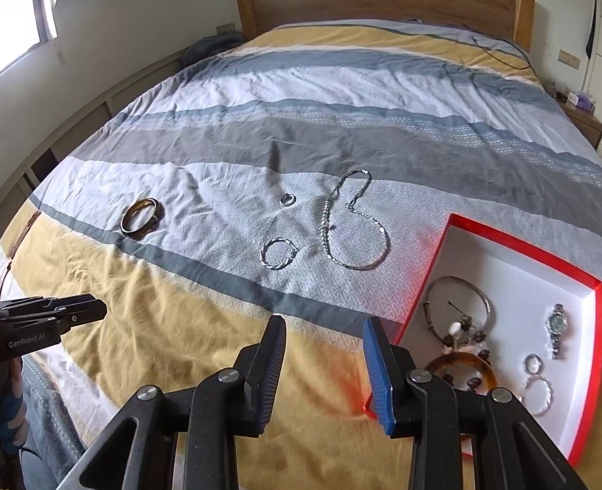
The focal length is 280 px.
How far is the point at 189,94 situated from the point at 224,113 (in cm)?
34.7

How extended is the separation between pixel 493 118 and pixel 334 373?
59.5cm

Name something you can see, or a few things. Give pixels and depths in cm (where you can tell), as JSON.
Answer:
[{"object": "twisted silver bracelet", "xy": [279, 253]}, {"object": "amber bangle", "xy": [140, 216]}, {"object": "silver chain necklace", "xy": [354, 221]}, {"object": "striped bedspread", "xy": [362, 82], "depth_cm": 61.2}, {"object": "wire bangle", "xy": [460, 301]}, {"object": "small ring", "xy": [287, 200]}]

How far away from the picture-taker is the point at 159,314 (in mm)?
260

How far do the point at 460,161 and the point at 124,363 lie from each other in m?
0.504

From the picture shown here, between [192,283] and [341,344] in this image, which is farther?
[192,283]

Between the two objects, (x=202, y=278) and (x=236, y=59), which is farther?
(x=236, y=59)

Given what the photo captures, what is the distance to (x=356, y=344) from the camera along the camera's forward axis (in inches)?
8.58

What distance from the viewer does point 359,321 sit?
23.0cm

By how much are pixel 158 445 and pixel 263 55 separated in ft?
4.479

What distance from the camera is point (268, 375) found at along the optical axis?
83mm

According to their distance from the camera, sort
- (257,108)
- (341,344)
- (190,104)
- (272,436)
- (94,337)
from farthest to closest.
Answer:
(190,104) > (257,108) > (94,337) > (341,344) > (272,436)

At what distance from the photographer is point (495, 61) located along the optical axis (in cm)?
77.7

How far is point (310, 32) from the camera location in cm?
107.1

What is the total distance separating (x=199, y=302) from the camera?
26.7cm

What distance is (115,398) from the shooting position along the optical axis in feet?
0.665

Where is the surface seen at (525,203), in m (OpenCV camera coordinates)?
(0.296, -0.058, 0.273)

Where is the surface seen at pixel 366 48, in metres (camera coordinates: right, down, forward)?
(0.258, -0.846, 0.935)
